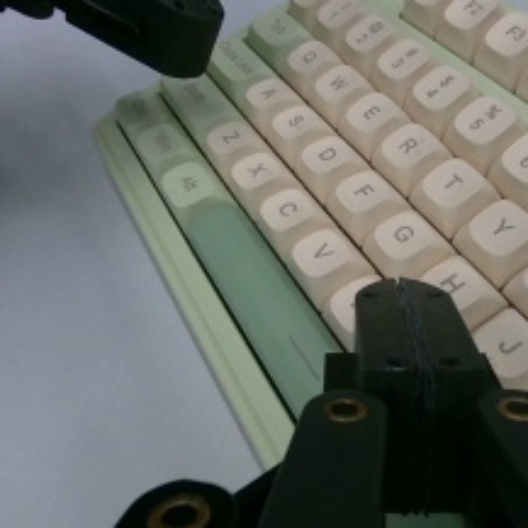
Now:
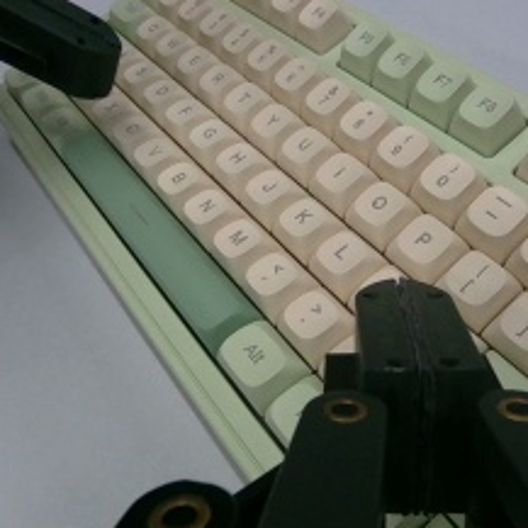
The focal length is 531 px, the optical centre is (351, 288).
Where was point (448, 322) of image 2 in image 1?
on the gripper
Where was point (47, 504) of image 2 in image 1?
out of view
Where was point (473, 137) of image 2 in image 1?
out of view
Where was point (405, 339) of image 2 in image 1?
on the gripper
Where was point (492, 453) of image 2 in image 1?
on the gripper
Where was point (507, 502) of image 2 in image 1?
on the gripper
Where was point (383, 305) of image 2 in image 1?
on the gripper
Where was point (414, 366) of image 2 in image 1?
on the gripper
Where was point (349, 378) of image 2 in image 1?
on the gripper
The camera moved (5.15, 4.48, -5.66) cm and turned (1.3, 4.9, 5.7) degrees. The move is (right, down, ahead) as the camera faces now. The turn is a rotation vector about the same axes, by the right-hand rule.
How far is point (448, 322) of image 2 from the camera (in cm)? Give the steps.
Match in image 1: it moves with the camera, so can't triangulate
Depth ≈ 8.5 cm
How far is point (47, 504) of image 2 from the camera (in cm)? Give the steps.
Match in image 1: out of view, so can't triangulate
Depth ≈ 15.7 cm
